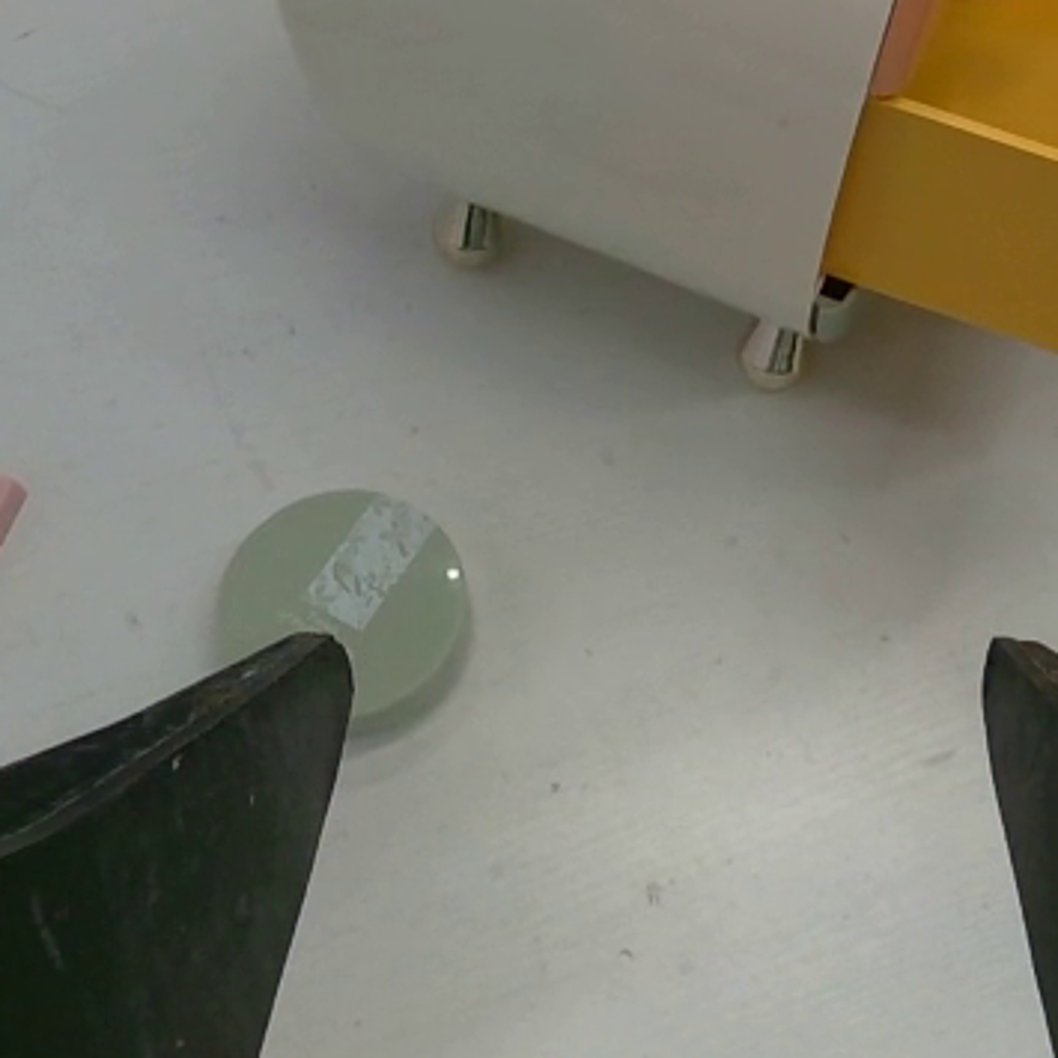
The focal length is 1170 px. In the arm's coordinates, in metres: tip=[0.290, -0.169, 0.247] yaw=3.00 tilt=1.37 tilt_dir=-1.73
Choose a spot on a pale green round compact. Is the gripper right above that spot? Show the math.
Pale green round compact: pixel (362, 567)
Going straight down, the gripper lands at: (607, 938)
Offset right in the image ≈ -0.082 m
Offset up in the image ≈ 0.105 m
Image right, in the arm's axes = (cos(yaw), sin(yaw)) = (cos(3.00), sin(3.00)) = (-0.990, 0.141)
Image up, in the arm's axes = (-sin(yaw), cos(yaw)) = (-0.141, -0.990)
Move = offset right * image right + offset up * image up = -0.082 * (-0.990, 0.141) + 0.105 * (-0.141, -0.990) = (0.066, -0.116) m
Target = tip + move = (0.290, -0.169) + (0.066, -0.116) = (0.356, -0.285) m
Distance to move = sqrt(0.066^2 + (-0.116)^2) = 0.133 m
Lined up (within 0.02 m)? 0.133 >= 0.02, so no
